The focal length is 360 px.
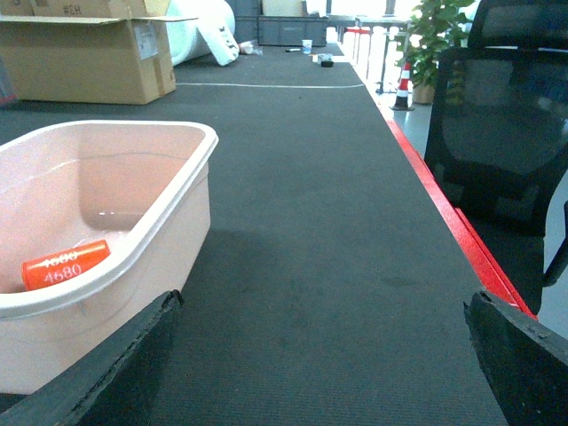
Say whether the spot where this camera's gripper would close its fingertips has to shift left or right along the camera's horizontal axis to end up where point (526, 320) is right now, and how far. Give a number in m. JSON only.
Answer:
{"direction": "right", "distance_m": 0.045}

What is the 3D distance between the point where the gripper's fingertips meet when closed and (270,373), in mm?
251

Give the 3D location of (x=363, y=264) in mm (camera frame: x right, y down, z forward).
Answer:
(95, 55, 457)

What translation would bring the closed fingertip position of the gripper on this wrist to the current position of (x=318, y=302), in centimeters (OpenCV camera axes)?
(2.3, 6.8, 29.6)

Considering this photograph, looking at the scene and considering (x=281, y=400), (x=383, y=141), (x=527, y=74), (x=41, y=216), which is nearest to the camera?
(x=281, y=400)

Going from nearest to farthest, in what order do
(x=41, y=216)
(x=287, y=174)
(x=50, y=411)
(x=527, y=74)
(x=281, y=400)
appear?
(x=50, y=411) → (x=281, y=400) → (x=41, y=216) → (x=287, y=174) → (x=527, y=74)

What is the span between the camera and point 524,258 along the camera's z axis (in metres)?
1.052

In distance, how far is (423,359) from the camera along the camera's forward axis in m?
0.334

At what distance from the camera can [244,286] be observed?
419mm

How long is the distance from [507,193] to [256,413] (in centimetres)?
119.7

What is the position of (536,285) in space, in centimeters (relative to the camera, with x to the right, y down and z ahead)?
(68.9, 17.9, 98.4)

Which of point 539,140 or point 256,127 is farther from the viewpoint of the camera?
point 539,140

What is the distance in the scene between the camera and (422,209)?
1.915ft

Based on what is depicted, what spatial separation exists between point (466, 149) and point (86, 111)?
1.251m

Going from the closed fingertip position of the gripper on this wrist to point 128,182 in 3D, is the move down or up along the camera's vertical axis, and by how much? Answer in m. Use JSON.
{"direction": "up", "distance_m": 0.077}

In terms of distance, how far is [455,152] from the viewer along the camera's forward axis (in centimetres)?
125.6

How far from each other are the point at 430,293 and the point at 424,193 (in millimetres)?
279

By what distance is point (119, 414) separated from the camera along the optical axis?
7.5 cm

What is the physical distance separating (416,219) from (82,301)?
0.473 metres

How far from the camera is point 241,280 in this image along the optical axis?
42.6 cm

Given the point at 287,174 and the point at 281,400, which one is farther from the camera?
the point at 287,174

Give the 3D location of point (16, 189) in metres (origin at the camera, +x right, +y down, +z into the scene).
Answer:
(-0.308, -0.036, 0.398)

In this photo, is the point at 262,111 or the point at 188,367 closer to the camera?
the point at 188,367

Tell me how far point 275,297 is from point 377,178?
382 mm

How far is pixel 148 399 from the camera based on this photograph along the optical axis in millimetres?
87

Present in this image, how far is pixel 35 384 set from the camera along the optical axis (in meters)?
0.279

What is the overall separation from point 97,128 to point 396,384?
459 mm
